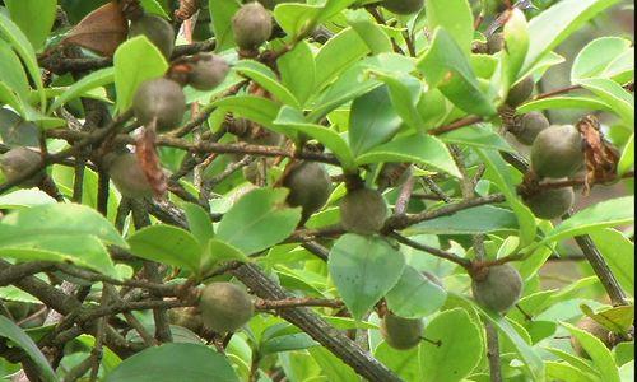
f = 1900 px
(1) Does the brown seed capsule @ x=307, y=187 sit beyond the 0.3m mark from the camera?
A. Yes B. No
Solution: A. Yes
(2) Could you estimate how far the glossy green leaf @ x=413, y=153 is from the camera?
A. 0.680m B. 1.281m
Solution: A. 0.680m
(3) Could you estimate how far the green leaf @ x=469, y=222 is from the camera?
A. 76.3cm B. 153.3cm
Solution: A. 76.3cm
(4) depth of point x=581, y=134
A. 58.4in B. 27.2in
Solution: B. 27.2in
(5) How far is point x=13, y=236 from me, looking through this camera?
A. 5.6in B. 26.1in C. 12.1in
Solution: B. 26.1in
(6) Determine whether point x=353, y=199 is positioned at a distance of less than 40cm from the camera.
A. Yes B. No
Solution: B. No
